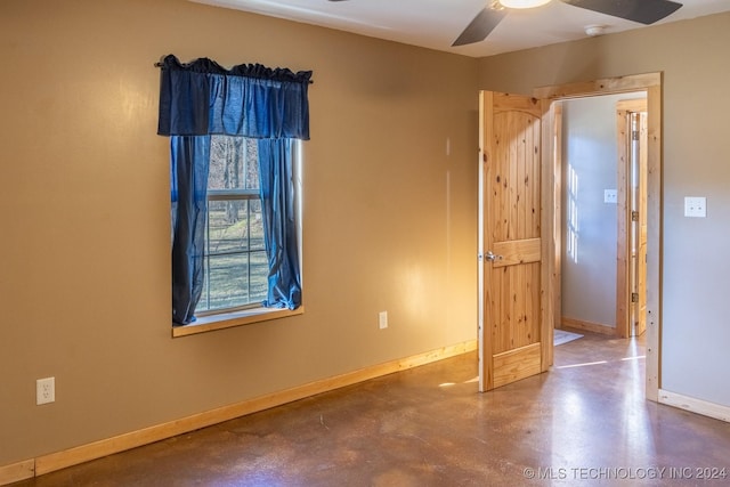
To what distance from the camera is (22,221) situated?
2844 millimetres

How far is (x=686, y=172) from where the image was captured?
371 centimetres

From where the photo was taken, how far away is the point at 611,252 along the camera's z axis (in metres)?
5.55

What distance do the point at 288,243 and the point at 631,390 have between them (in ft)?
8.10

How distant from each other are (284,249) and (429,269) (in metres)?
1.34

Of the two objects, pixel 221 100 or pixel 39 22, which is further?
pixel 221 100

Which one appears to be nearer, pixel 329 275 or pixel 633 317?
pixel 329 275

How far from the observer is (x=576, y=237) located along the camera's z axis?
5.81 metres

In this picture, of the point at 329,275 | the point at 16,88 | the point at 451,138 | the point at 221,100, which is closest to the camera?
the point at 16,88

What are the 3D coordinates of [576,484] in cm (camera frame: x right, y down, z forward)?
(97, 110, 281)

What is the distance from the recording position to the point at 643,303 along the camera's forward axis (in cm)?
567

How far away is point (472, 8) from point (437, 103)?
1247mm

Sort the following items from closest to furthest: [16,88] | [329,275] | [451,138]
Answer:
[16,88], [329,275], [451,138]

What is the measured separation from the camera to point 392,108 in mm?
4383

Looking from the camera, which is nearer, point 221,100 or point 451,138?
point 221,100

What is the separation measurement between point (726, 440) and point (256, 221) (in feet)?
9.58

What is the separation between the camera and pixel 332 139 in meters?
4.02

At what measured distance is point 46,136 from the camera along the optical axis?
9.50ft

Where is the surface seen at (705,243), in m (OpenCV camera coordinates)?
(2.02, 0.00, 3.65)

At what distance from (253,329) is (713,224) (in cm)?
280

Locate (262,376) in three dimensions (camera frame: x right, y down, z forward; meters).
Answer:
(-0.63, 0.82, 3.78)

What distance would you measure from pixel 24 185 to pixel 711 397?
3904mm

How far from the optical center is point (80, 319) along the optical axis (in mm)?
3041
